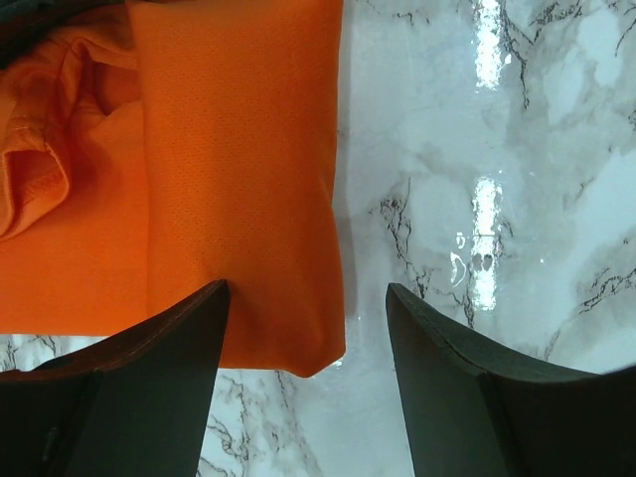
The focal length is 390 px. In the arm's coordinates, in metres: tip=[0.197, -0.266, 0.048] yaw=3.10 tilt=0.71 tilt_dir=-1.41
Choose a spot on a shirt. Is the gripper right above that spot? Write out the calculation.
Shirt: at (238, 169)
Going straight down, the gripper lands at: (304, 292)
Offset right in the picture ≈ -0.022 m
Offset up in the picture ≈ 0.046 m
Picture right, in the arm's axes = (cos(yaw), sin(yaw)) = (cos(3.10), sin(3.10)) = (-0.999, 0.042)
Picture up, in the arm's axes = (-sin(yaw), cos(yaw)) = (-0.042, -0.999)
Move = offset right * picture right + offset up * picture up = -0.022 * (-0.999, 0.042) + 0.046 * (-0.042, -0.999) = (0.020, -0.047) m
New position = tip + move = (0.197, -0.266) + (0.020, -0.047) = (0.217, -0.313) m
Length of the move = sqrt(0.020^2 + (-0.047)^2) = 0.051 m
Lined up (within 0.02 m)? 0.051 >= 0.02, so no
